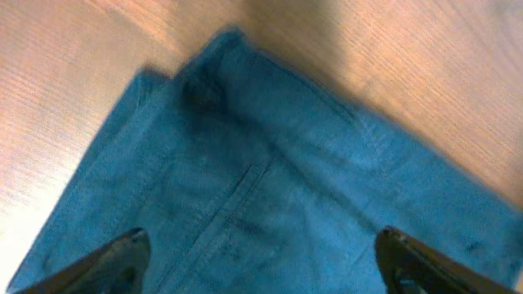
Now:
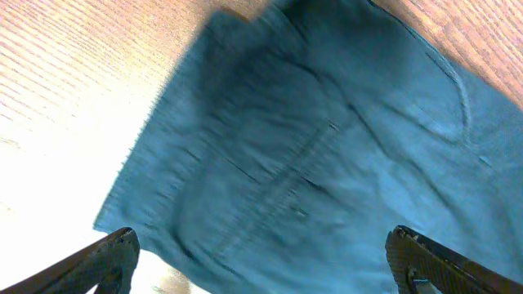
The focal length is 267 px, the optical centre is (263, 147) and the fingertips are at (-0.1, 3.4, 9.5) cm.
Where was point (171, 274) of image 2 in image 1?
out of view
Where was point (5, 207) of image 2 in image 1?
out of view
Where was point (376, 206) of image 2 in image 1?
[305, 237]
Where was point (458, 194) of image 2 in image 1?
[383, 218]
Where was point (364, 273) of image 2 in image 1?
out of view
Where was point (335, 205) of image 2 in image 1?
[266, 240]
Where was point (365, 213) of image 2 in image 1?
[296, 246]
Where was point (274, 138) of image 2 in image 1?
[202, 180]
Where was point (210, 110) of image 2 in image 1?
[136, 160]
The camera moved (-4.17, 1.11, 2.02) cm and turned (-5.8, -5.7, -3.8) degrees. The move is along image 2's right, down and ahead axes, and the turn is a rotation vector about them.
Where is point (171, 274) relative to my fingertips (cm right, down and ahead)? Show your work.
In image 1: out of view, so can't triangulate
Estimated depth ≈ 23.7 cm
Right of the camera ≈ -8.3 cm
Down from the camera ≈ 11.5 cm
Offset = (right, down, depth) − fingertips = (-8.3, 11.5, 23.7) − (-0.1, 3.4, 9.5) = (-8.2, 8.1, 14.2) cm
Would closing now pinch that exact spot? no
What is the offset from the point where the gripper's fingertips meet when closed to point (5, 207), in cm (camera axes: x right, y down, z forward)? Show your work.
In image 1: out of view, so can't triangulate
Estimated depth ≈ 20.3 cm
Right of the camera ≈ -19.9 cm
Down from the camera ≈ 4.7 cm
Offset = (right, down, depth) − fingertips = (-19.9, 4.7, 20.3) − (-0.1, 3.4, 9.5) = (-19.8, 1.3, 10.8) cm
Would closing now pinch that exact spot? no
